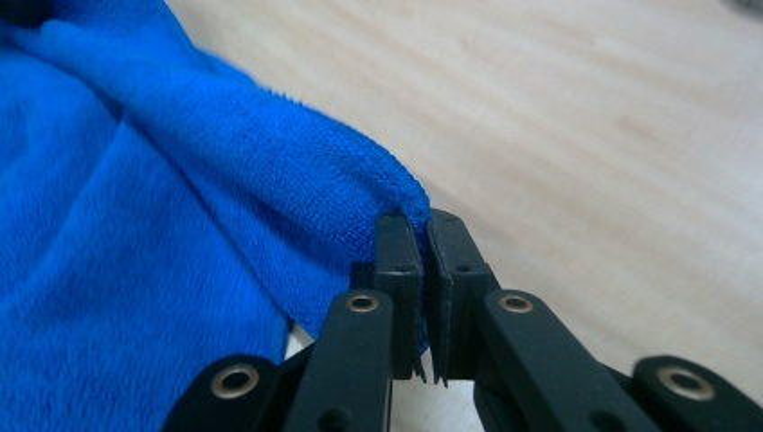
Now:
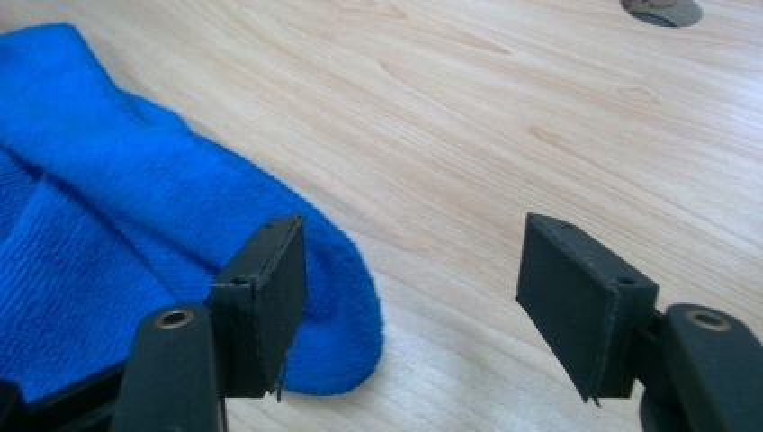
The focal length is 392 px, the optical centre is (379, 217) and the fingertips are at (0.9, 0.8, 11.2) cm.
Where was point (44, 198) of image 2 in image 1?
[123, 142]
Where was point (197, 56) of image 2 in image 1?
[272, 24]
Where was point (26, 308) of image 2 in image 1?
[104, 252]
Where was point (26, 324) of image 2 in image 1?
[103, 268]
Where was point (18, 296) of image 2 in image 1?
[98, 239]
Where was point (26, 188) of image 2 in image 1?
[108, 128]
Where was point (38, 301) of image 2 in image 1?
[115, 246]
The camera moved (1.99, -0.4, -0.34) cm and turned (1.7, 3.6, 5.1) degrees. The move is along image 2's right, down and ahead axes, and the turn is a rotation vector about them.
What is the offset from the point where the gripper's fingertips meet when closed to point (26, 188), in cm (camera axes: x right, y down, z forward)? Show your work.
In image 1: (108, 128)
Lens distortion: small
Corrected for the turn = (108, 128) rotated by (-1.7, -3.6, -5.1) degrees = (65, 163)
Shift in x = 65 - 26 = 39 px
Pixels from centre = 65 - 379 = -314 px
Depth = (focal length * move right - pixels from centre * move ahead) / shift = (392 * 1.99 - (-314) * (-0.34)) / 39 = (780.08 - 106.76) / 39 = 673.32 / 39 = 17.3 cm
Right of the camera ~ -15.8 cm
Down from the camera ~ -1.3 cm
Offset = (right, down, depth) - fingertips = (-15.8, -1.3, 17.3) - (0.9, 0.8, 11.2) = (-16.7, -2.1, 6.1) cm
If I closed now, would that point be between the fingertips? no
